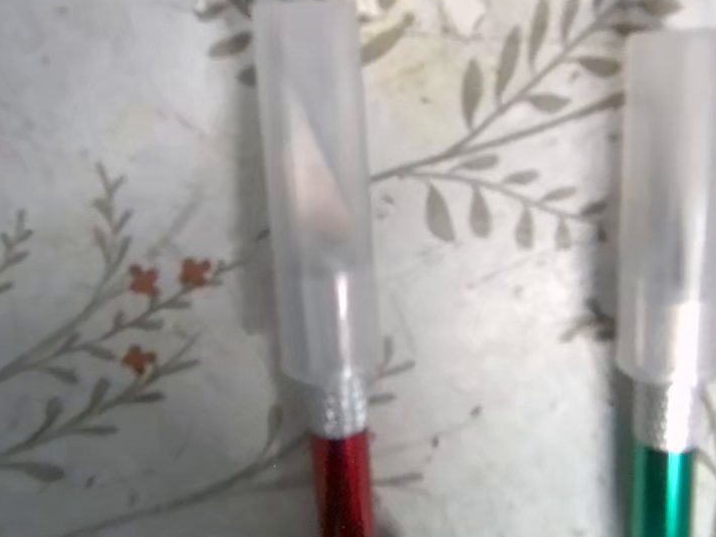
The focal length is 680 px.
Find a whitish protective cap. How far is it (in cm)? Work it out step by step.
Position in the image: (312, 300)
Edge pixels: (303, 1), (332, 391)
Apparent span = sqrt((332 - 303)^2 + (391 - 1)^2) = 391 px
True span: about 4.3 cm
Distance from the camera = focal length * true span / apparent span = 680 * 4.3 / 391 = 7.5 cm
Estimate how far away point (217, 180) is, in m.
0.083
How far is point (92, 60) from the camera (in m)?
0.079
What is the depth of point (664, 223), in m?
0.082
